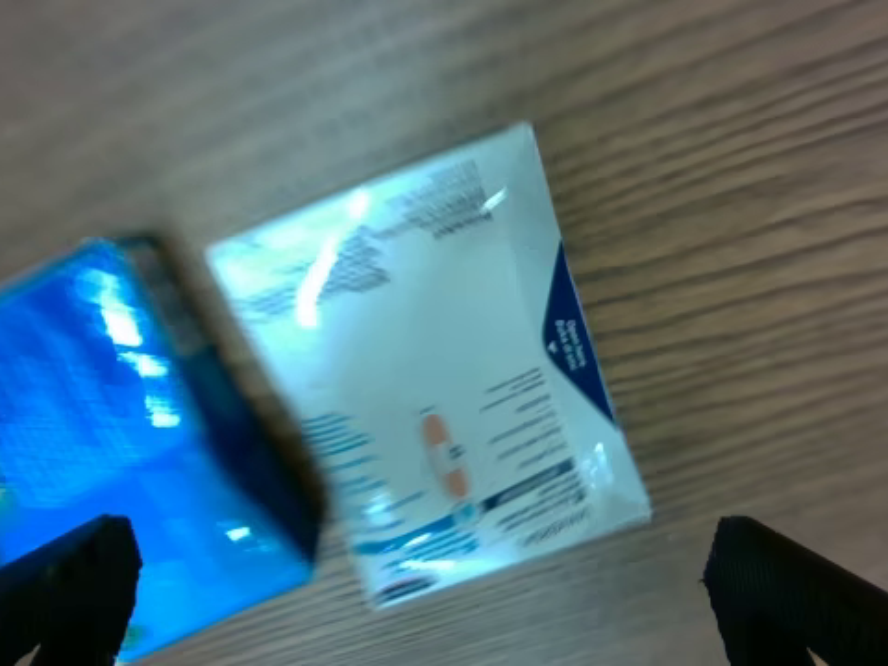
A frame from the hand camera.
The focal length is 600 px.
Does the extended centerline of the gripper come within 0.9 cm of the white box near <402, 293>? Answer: no
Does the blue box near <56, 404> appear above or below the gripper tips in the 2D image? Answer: above
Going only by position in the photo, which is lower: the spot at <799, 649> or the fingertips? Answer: the spot at <799, 649>
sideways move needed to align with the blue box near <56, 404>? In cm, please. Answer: left: 9.5 cm
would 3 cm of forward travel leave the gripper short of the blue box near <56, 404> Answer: yes
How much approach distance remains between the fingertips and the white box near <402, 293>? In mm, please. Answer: 63 mm
